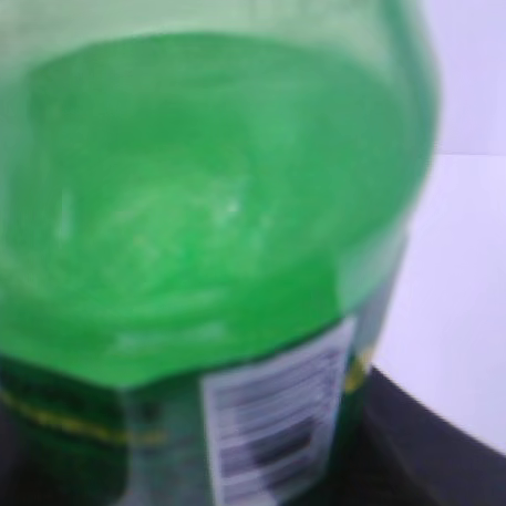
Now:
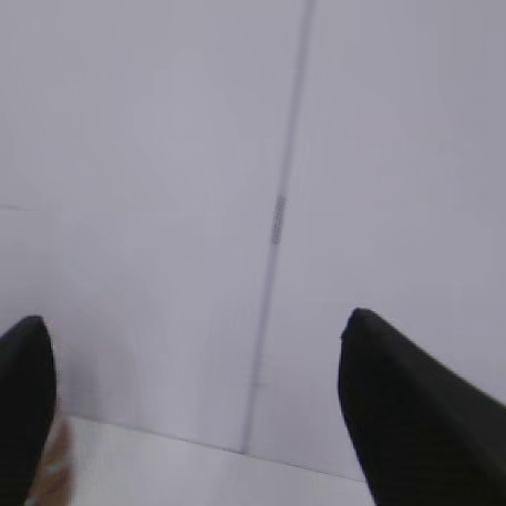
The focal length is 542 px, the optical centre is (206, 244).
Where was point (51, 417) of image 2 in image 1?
on the gripper
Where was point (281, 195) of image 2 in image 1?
out of view
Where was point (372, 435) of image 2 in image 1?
on the gripper
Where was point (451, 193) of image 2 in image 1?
out of view
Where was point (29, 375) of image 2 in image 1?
on the gripper
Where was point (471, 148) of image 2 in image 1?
out of view
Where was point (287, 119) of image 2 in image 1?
out of view
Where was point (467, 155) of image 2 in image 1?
out of view
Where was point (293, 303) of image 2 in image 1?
out of view
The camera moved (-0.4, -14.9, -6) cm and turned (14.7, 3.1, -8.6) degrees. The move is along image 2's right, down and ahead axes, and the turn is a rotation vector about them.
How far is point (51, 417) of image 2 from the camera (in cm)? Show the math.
Match in image 1: it moves with the camera, so can't triangulate
Depth by eye ≈ 11.8 cm
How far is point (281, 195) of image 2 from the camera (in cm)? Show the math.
Match in image 1: out of view, so can't triangulate
Depth by eye ≈ 41.9 cm
